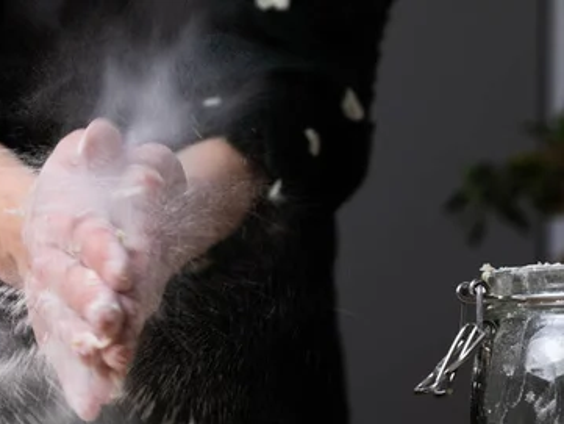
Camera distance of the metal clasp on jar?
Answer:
The camera is 1004 millimetres from the metal clasp on jar.
